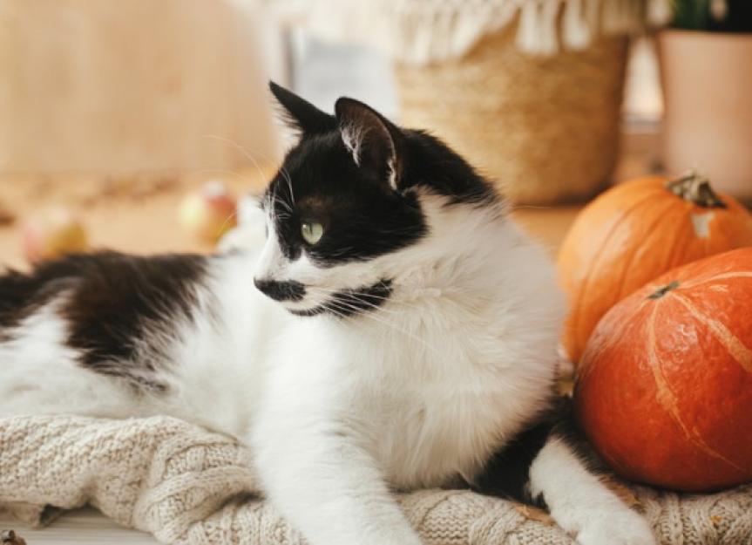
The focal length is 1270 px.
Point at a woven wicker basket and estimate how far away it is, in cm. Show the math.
Pixel: (525, 114)
Endpoints: (399, 90), (617, 132)
Size in pixels = √((617 − 399)² + (132 − 90)²) = 222 px
True size ≈ 25.1 cm
Depth = focal length × true size ÷ size in pixels = 1270 × 25.1 ÷ 222 = 143.6 cm
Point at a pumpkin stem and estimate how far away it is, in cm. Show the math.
Pixel: (695, 190)
Endpoints: (672, 180), (725, 204)
Size in pixels = √((725 − 672)² + (204 − 180)²) = 58 px
True size ≈ 4.1 cm
Depth = focal length × true size ÷ size in pixels = 1270 × 4.1 ÷ 58 = 89.8 cm
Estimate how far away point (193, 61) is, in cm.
171.8
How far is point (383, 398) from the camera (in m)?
0.723
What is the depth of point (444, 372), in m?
0.721
